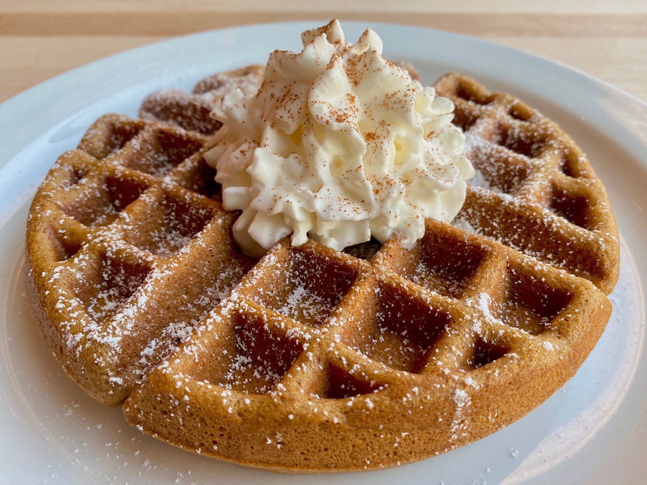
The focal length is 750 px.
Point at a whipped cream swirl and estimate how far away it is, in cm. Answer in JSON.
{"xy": [336, 148], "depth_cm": 22.6}
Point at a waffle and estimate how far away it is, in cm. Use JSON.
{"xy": [317, 300], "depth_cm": 22.7}
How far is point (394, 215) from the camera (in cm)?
22.4
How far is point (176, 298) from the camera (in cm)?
22.5
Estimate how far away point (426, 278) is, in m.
0.23
